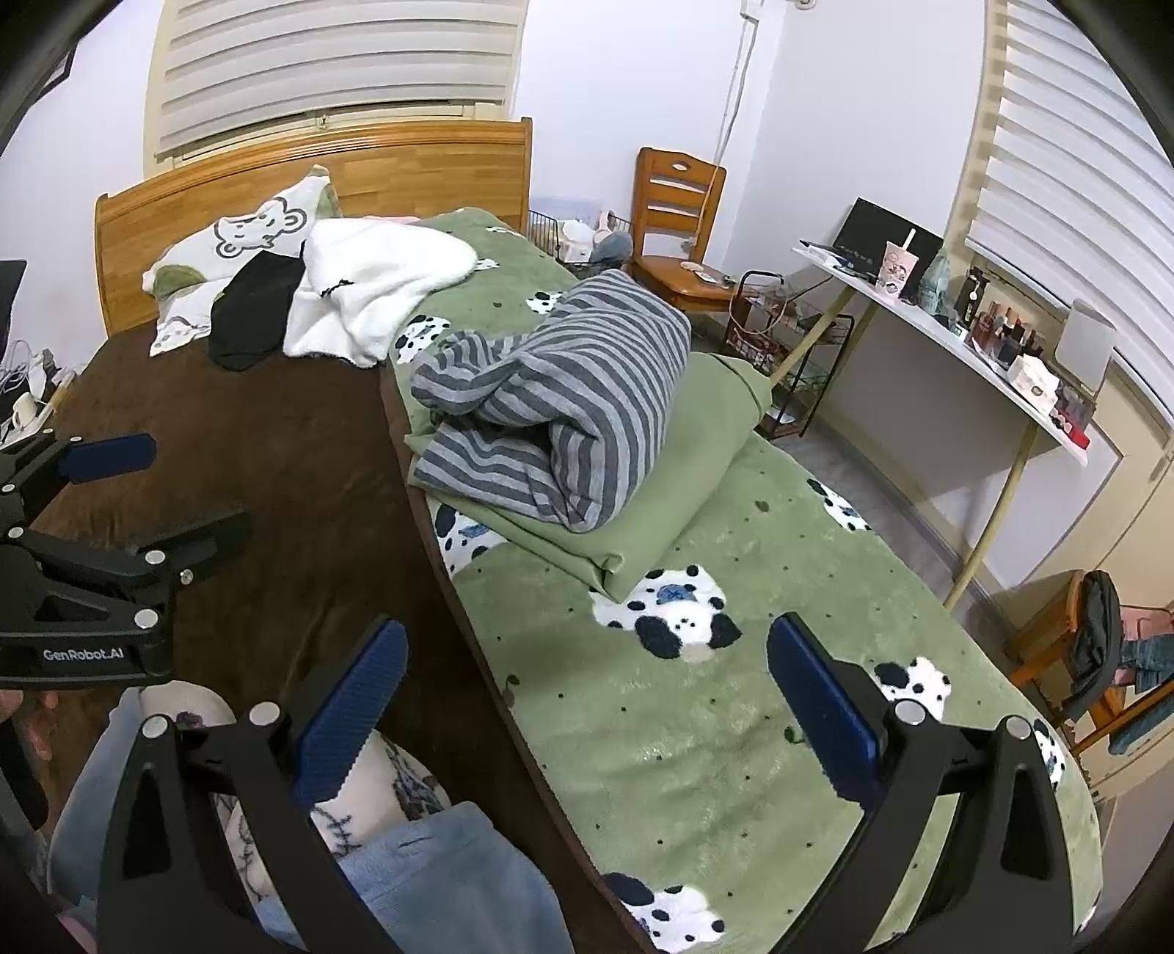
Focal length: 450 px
Can you estimate how wide the grey striped garment @ (556, 415) actually is? Roughly is fine.
~18 cm
Can you tell how far the wooden headboard @ (434, 166) is from the camera? Roughly is fine.
~105 cm
Looking at this photo, what's the depth of the white fleece garment @ (368, 269)? Roughly is fine.
~67 cm
